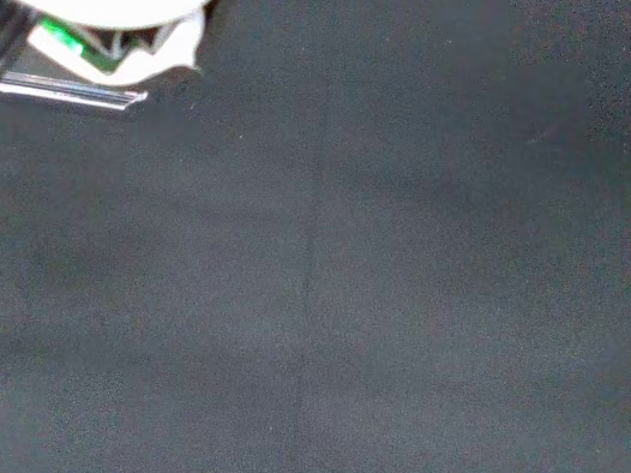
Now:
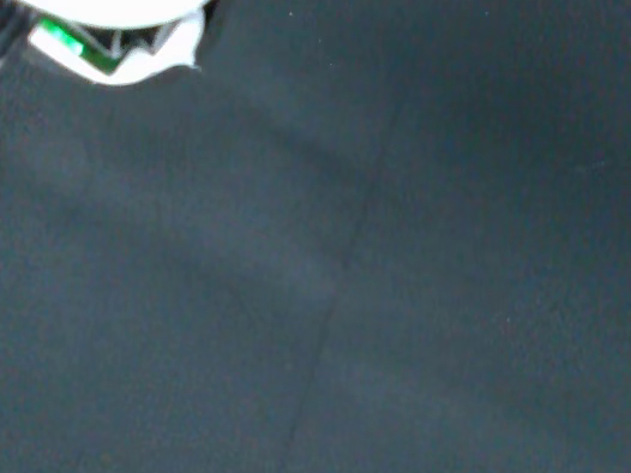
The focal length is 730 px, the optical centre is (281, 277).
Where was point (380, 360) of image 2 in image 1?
[367, 392]
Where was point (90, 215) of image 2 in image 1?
[35, 345]
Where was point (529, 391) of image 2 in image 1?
[544, 375]
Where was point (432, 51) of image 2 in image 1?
[339, 91]
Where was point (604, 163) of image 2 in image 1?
[553, 131]
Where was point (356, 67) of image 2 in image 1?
[267, 131]
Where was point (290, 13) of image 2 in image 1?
[190, 107]
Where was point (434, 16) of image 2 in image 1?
[333, 61]
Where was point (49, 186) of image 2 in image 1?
out of view
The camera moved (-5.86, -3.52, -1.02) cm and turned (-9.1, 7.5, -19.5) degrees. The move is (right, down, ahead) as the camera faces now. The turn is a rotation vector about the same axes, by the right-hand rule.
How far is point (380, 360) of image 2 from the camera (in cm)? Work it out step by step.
Match in image 1: (367, 392)
Lens distortion: small
With the camera's turn undone = (367, 392) rotated by (9.1, -7.5, 19.5) degrees = (249, 283)
Disparity in x = 249 - 380 = -131 px
Pixels from centre = 249 - 281 = -32 px
Depth = (focal length * move right - pixels from centre * move ahead) / disparity = (730 * (-5.86) - (-32) * (-1.02)) / (-131) = (-4277.8 - 32.64) / (-131) = -4310.44 / (-131) = 32.9 cm
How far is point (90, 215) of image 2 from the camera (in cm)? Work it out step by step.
Match in image 1: (35, 345)
Lens distortion: small
With the camera's turn undone = (35, 345) rotated by (9.1, -7.5, 19.5) degrees = (-67, 123)
Disparity in x = -67 - 90 = -157 px
Pixels from centre = -67 - 281 = -348 px
Depth = (focal length * move right - pixels from centre * move ahead) / disparity = (730 * (-5.86) - (-348) * (-1.02)) / (-157) = (-4277.8 - 354.96) / (-157) = -4632.76 / (-157) = 29.5 cm
